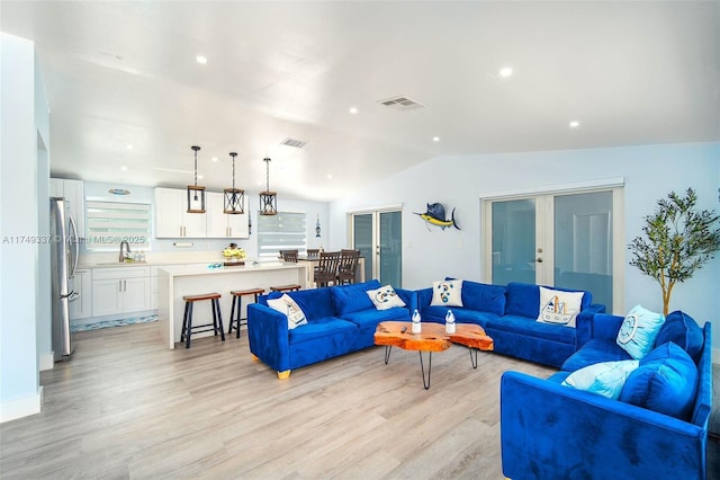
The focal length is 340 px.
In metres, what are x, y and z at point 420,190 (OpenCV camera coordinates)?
(1.18, -0.96, 6.61)

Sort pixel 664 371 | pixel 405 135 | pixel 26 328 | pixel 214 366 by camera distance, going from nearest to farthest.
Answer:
pixel 664 371 < pixel 26 328 < pixel 214 366 < pixel 405 135

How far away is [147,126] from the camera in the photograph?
4.04 meters

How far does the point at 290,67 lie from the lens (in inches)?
110

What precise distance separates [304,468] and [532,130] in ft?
13.3

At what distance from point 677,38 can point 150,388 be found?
4.74 meters

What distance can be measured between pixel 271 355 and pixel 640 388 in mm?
2857

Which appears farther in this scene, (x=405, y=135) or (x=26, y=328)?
(x=405, y=135)

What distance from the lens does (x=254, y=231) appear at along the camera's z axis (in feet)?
25.2

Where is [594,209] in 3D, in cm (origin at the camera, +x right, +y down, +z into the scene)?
(317, -42, 456)

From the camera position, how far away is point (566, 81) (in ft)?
8.84

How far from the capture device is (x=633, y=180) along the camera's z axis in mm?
4148

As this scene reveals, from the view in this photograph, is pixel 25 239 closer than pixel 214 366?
Yes

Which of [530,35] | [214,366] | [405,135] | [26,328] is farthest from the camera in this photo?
[405,135]

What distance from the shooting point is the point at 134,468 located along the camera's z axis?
2.01 metres

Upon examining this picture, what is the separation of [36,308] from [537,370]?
457 cm

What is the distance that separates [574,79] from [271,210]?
4.27m

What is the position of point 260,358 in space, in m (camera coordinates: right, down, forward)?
(-1.07, 1.27, 3.62)

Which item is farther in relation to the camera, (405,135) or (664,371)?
(405,135)

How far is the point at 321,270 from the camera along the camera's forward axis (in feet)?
20.1

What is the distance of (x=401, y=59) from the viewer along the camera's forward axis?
101 inches

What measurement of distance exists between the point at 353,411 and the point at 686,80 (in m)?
3.54

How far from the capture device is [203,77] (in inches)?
118
